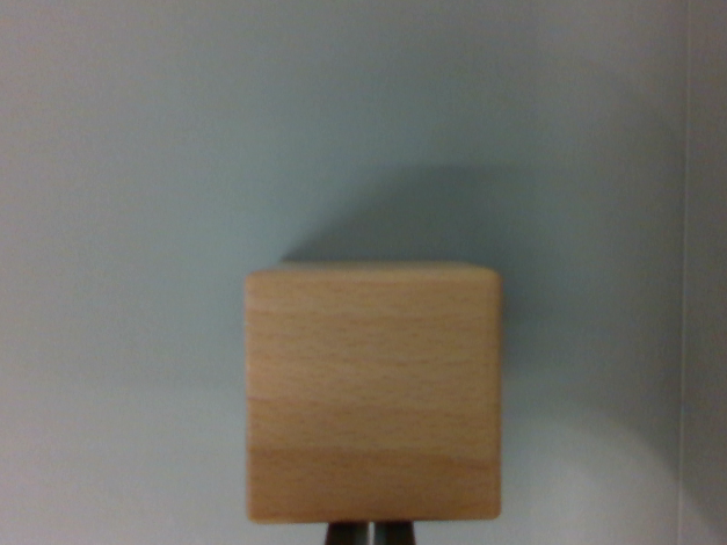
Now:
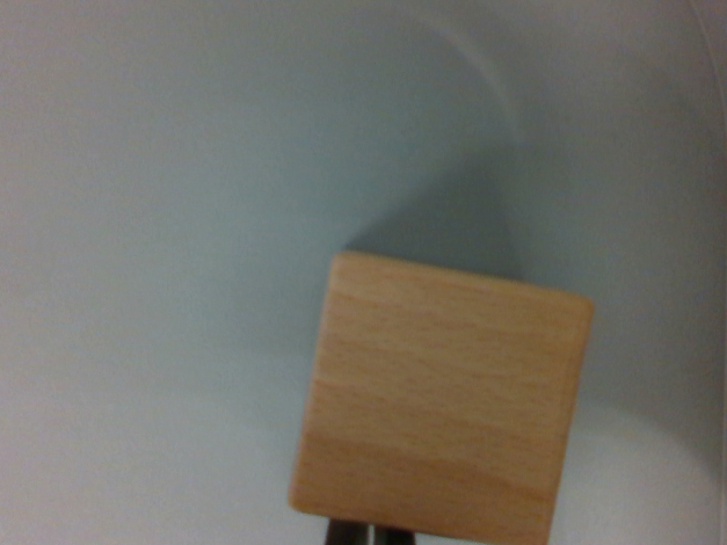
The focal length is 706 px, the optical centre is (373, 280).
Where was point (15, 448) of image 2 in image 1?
out of view
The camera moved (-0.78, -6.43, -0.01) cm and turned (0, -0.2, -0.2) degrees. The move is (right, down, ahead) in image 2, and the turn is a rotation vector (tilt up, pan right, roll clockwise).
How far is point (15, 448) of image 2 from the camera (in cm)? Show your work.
Match in image 1: out of view, so can't triangulate
Estimated depth ≈ 15.6 cm
